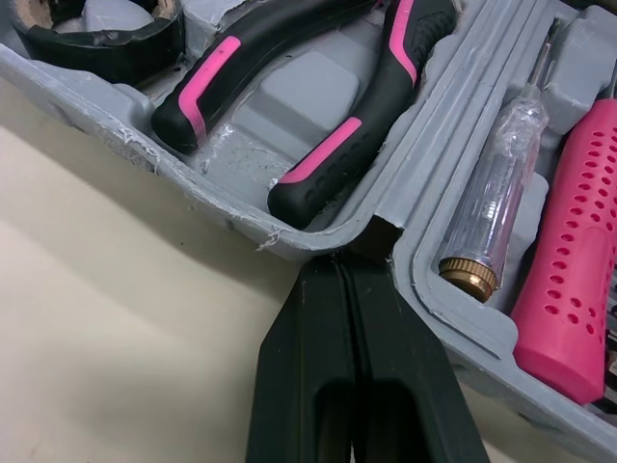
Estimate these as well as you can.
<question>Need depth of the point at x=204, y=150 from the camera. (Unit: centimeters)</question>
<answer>Somewhere near 9.9 centimeters.</answer>
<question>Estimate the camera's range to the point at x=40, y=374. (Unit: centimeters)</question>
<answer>Depth: 8.0 centimeters.</answer>
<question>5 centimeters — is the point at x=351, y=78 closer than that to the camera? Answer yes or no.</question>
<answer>no</answer>
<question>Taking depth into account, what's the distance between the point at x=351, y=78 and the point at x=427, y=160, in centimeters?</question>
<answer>That's roughly 3.7 centimeters.</answer>
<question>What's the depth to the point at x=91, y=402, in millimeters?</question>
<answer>80 millimeters or so.</answer>
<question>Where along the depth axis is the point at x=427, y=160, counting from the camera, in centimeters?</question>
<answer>The depth is 9.5 centimeters.</answer>
